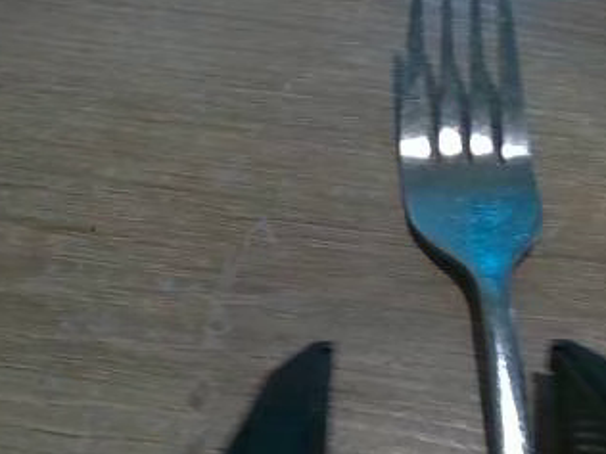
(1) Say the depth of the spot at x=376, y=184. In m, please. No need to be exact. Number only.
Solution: 0.13
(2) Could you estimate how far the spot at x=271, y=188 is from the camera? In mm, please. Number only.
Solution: 126
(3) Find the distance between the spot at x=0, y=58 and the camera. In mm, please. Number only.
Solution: 142
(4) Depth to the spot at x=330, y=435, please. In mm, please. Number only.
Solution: 105
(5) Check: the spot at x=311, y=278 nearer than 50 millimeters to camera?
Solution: nope
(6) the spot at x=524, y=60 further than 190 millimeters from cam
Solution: nope
